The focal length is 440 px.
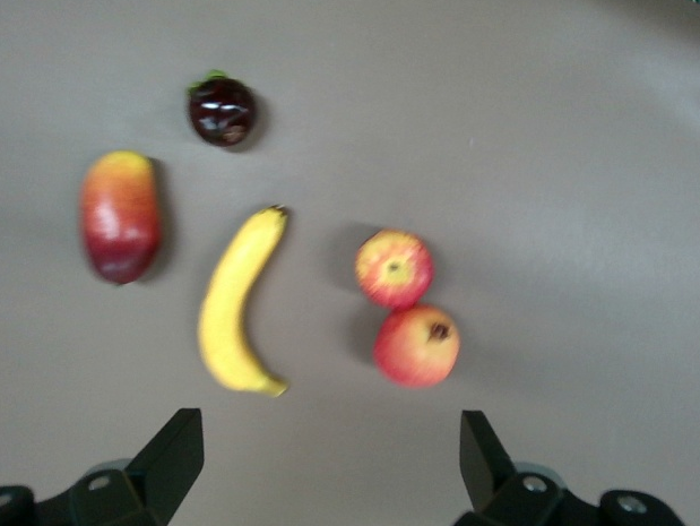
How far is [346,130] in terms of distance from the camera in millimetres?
427

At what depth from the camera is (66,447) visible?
466 millimetres

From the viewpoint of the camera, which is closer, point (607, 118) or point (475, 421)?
point (475, 421)

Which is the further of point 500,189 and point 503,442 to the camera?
point 503,442

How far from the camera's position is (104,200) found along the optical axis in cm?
38.0

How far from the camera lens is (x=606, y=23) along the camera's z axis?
41.7cm

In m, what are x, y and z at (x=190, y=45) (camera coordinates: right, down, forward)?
(-0.150, -0.204, 0.414)

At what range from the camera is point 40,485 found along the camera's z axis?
1.545 feet

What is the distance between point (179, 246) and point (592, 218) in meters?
0.419

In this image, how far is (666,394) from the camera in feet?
1.528

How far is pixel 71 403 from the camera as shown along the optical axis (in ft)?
1.508

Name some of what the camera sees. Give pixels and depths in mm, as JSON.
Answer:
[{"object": "apple", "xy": [394, 267], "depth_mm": 381}, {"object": "red-yellow mango", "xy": [121, 215], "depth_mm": 383}, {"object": "yellow banana", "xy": [236, 303], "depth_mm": 414}, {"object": "dark purple fruit", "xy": [223, 111], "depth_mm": 376}, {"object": "dark nub", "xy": [441, 330], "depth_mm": 382}]

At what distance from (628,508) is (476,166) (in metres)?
0.378

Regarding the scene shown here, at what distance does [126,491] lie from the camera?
0.333 ft

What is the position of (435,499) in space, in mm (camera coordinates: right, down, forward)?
(95, 262, 479)

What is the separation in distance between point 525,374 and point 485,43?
0.338 metres

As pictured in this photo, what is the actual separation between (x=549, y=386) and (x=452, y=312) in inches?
5.32

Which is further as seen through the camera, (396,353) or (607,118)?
(607,118)
